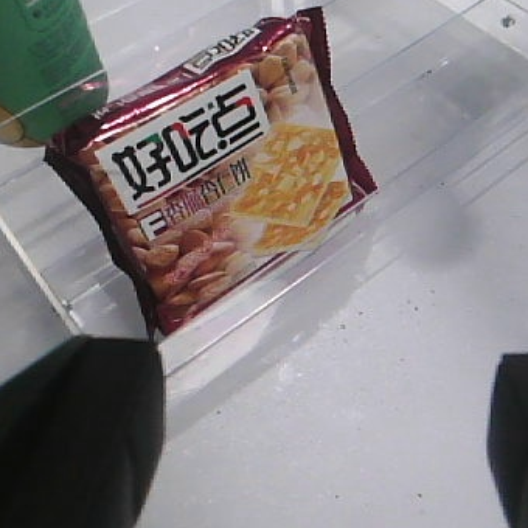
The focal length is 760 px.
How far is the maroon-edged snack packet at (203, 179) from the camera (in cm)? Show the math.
Physical size ≈ 13.5 cm
Edge pixels: (106, 238), (337, 98)
Apparent size = √((337 − 106)² + (238 − 98)²) = 270 px
Distance from the camera = focal length × physical size ÷ apparent size = 760 × 13.5 ÷ 270 = 38.0 cm
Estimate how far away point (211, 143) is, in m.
0.350
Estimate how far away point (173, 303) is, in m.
0.375
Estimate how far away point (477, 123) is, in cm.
49.0
